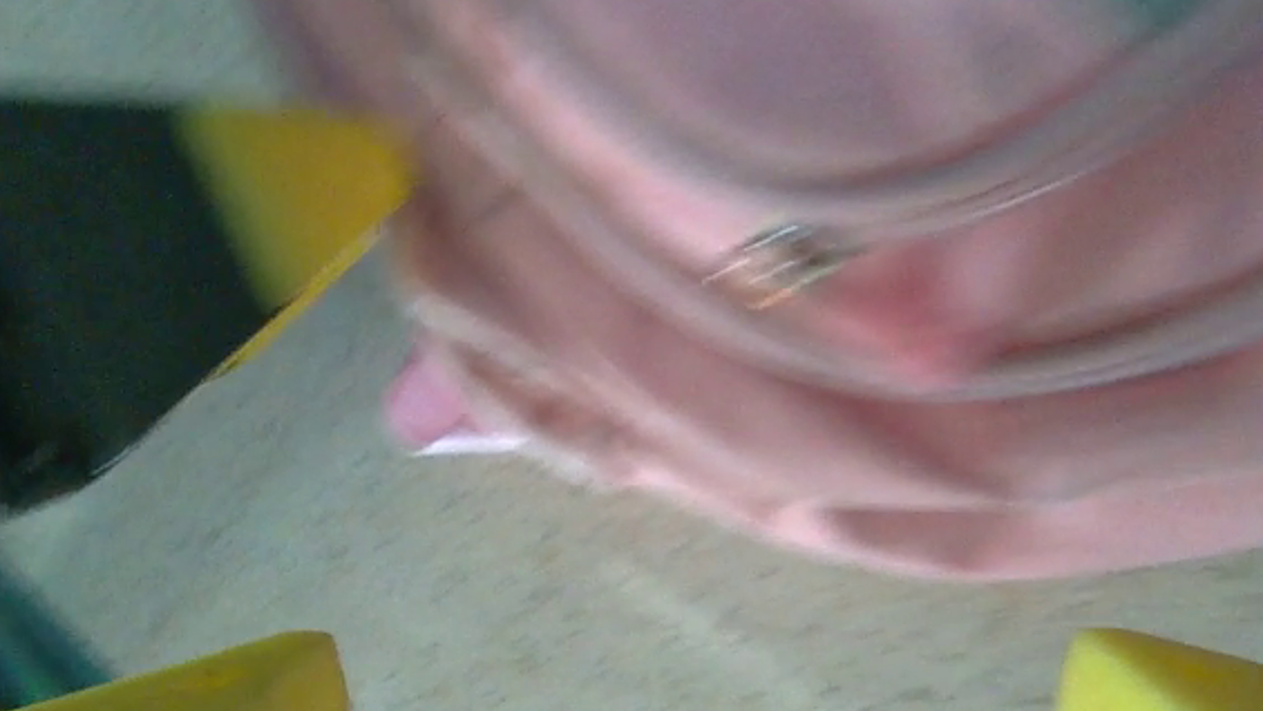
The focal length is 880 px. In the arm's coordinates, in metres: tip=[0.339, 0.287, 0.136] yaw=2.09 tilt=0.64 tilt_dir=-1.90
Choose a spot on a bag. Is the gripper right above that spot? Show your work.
Bag: at (1004, 291)
Spot straight below the gripper: (931, 499)
Gap right in the picture ~ 0.027 m
Gap up in the picture ~ 0.042 m
Picture right, in the arm's axes = (cos(yaw), sin(yaw)) = (cos(2.09), sin(2.09)) = (-0.496, 0.868)
Picture up, in the arm's axes = (-sin(yaw), cos(yaw)) = (-0.868, -0.496)
Move = gap right * picture right + gap up * picture up = 0.027 * (-0.496, 0.868) + 0.042 * (-0.868, -0.496) = (-0.050, 0.003) m
Goal = tip + move = (0.339, 0.287) + (-0.050, 0.003) = (0.289, 0.290) m
Length of the move = sqrt((-0.050)**2 + 0.003**2) = 0.050 m
Lined up (within 0.02 m)? 0.050 >= 0.02, so no
